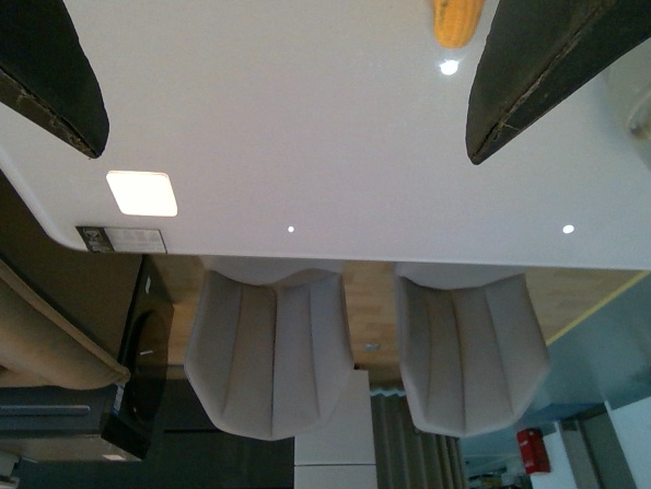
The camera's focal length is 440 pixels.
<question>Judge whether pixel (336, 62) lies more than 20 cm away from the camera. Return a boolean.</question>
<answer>true</answer>
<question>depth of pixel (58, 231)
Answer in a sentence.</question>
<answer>Seen from the camera, pixel (58, 231) lies at a depth of 73.7 cm.</answer>
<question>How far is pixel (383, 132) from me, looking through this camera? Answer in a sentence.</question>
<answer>The photo places pixel (383, 132) at a depth of 56.1 cm.</answer>
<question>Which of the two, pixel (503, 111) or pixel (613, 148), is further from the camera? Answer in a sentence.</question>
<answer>Between pixel (503, 111) and pixel (613, 148), the object deeper in the scene is pixel (613, 148).</answer>
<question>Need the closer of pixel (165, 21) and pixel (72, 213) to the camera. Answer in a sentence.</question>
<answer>Weighing pixel (165, 21) against pixel (72, 213) for camera distance, the nearer is pixel (165, 21).</answer>
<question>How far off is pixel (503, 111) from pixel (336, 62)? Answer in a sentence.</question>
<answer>From pixel (336, 62) to pixel (503, 111) it is 42.6 cm.</answer>
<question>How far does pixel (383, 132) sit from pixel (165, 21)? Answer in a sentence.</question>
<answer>The estimated distance from pixel (383, 132) to pixel (165, 21) is 28.0 cm.</answer>
